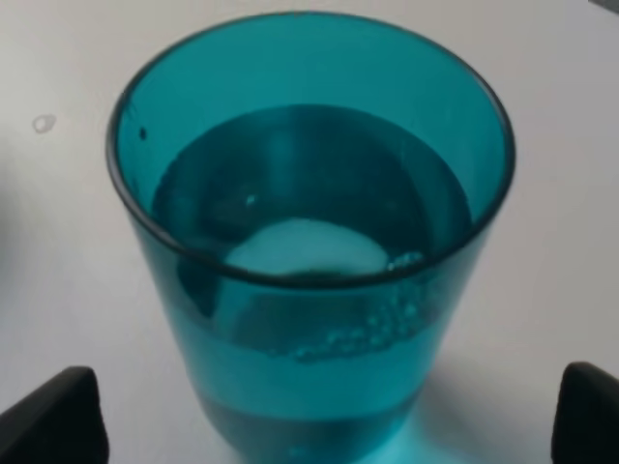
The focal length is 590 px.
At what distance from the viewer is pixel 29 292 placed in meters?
0.194

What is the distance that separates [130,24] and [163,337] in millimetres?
168

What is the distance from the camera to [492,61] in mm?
285

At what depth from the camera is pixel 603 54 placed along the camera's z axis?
28.9 centimetres

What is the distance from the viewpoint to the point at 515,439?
17.3 cm

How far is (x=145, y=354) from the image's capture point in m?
0.183

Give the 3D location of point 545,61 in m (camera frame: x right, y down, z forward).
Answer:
(0.113, -0.083, 0.286)

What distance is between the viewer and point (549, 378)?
0.186 m

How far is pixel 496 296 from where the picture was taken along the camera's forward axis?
8.07 inches

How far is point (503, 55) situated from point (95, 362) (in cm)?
22.9

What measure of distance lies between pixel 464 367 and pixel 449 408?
15mm

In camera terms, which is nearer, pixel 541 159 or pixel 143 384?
pixel 143 384

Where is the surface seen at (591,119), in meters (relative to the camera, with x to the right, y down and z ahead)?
(0.124, -0.051, 0.264)

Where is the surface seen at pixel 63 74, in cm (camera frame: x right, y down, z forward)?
(-10.8, -6.9, 25.9)

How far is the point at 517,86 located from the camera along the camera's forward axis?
0.905 ft

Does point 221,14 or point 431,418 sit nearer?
point 431,418

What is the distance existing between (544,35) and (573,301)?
0.155m

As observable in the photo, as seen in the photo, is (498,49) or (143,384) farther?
(498,49)

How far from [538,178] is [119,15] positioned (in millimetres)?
207

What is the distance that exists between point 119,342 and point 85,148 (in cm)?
8.9

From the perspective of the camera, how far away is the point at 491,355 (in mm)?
191
